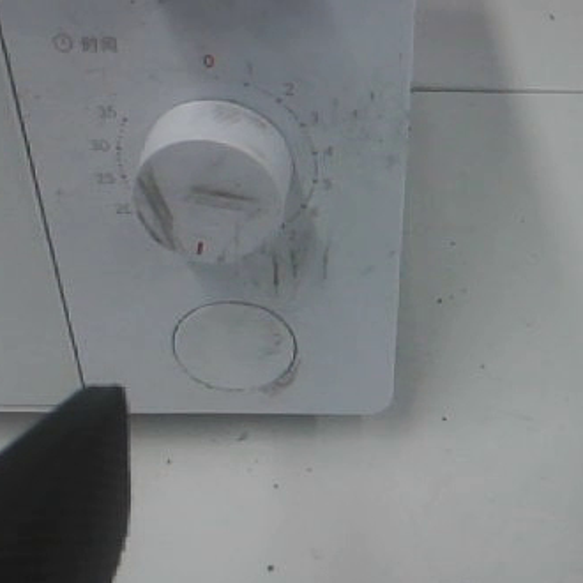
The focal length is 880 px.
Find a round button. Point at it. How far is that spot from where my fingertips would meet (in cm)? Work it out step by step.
Where the fingertips would meet: pixel (371, 445), depth ≈ 12.0 cm
Round button: pixel (232, 348), depth ≈ 25.8 cm
Forward = object depth - fingertip depth = 25.8 - 12.0 = 13.8 cm
Right of the fingertips ≈ -4.0 cm
Down from the fingertips ≈ 0.8 cm
Distance = sqrt(forward^2 + right^2 + down^2) = sqrt(13.8^2 + (-4.0)^2 + 0.8^2) = 14.4 cm
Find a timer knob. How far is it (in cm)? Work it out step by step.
Pixel: (218, 179)
Edges: (201, 260), (227, 102)
Size in the image = sqrt((227 - 201)^2 + (260 - 102)^2) = 160 px
True size ≈ 4.0 cm
Depth = focal length * true size / size in the image = 880 * 4.0 / 160 = 22.0 cm
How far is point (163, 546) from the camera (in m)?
0.25
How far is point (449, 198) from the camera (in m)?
0.41
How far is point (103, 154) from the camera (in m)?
0.22
